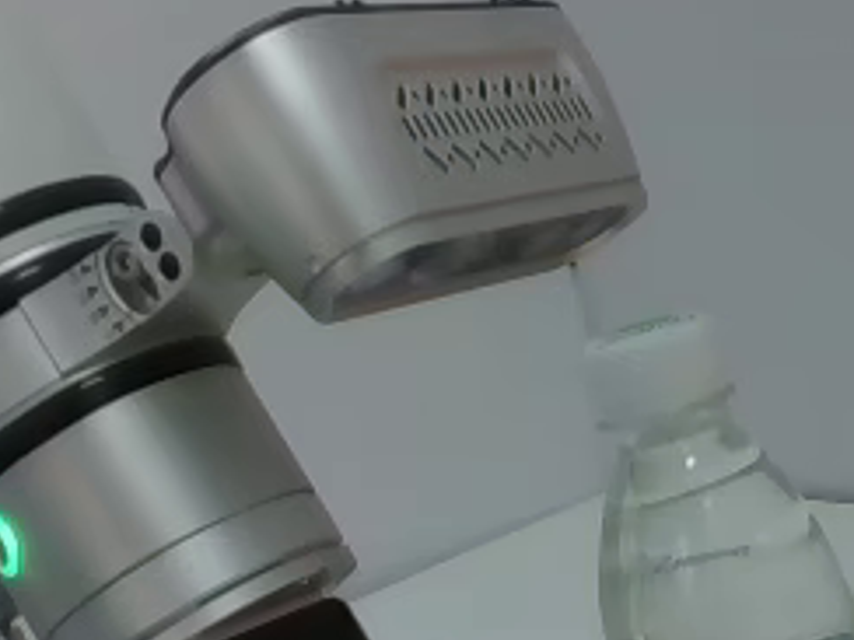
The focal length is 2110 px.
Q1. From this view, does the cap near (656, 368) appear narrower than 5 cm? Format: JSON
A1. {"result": true}

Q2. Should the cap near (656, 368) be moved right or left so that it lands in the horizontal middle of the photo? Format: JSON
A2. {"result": "left"}

